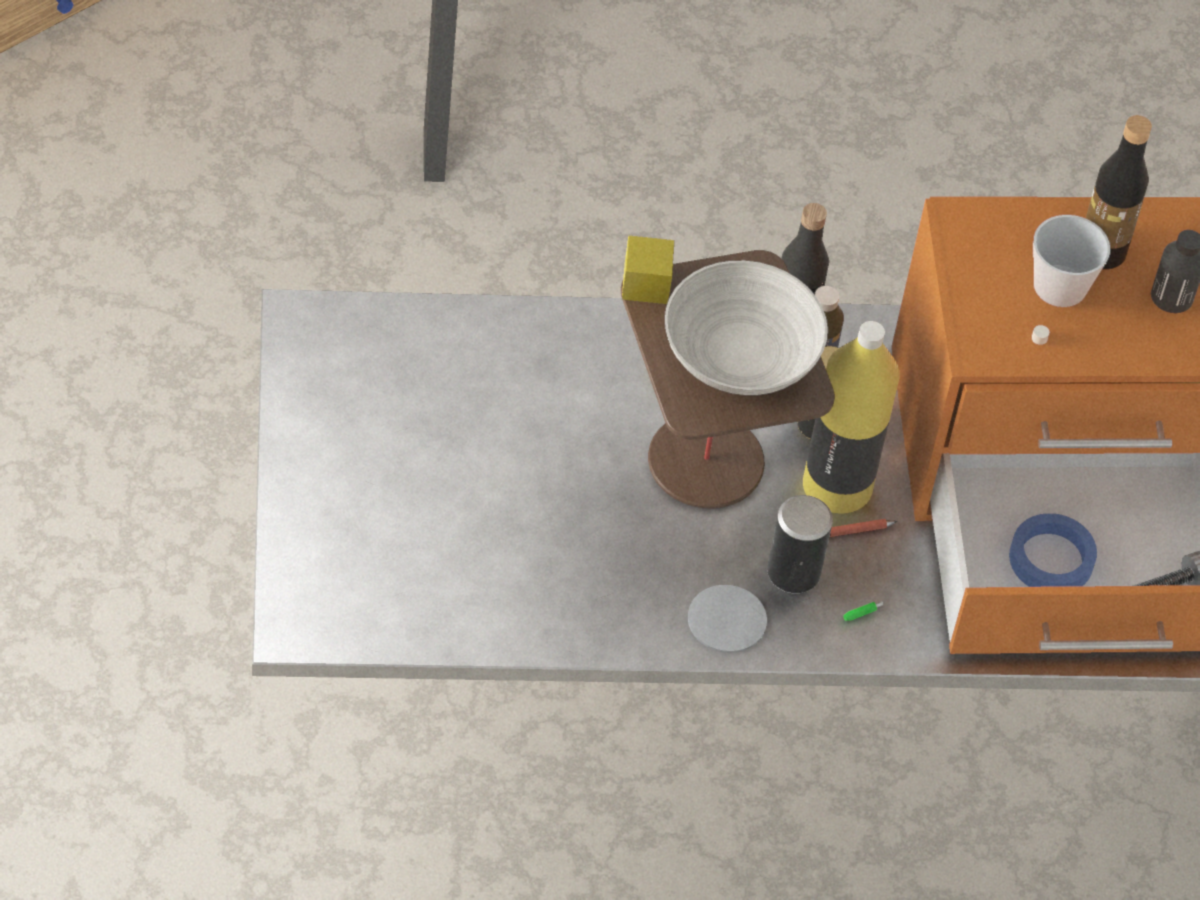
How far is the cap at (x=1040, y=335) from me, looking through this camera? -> In this image, the depth of the cap at (x=1040, y=335) is roughly 4.58 m.
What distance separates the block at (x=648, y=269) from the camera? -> In this image, the depth of the block at (x=648, y=269) is roughly 4.60 m.
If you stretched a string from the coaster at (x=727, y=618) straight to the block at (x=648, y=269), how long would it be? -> In the real scene, the coaster at (x=727, y=618) and the block at (x=648, y=269) are separated by 0.43 m, point to point.
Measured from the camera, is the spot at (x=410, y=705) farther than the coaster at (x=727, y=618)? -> Yep
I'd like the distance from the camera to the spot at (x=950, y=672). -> Seen from the camera, the spot at (x=950, y=672) lies at a depth of 4.66 m.
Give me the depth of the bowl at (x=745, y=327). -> In camera coordinates, the bowl at (x=745, y=327) has a depth of 4.62 m.
